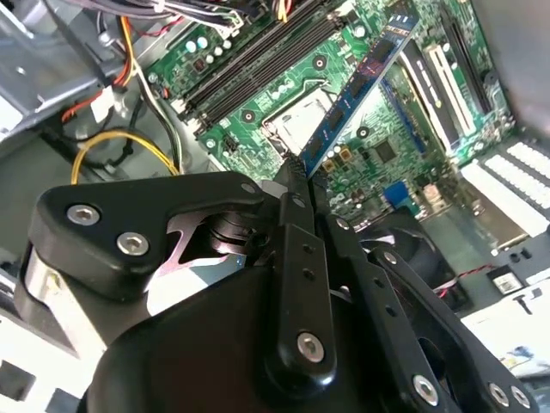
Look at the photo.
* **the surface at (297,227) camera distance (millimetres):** 100
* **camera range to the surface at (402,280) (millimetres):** 108
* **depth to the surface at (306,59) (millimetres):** 278
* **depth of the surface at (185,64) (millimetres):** 277
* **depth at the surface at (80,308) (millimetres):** 66
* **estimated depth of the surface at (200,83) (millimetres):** 278
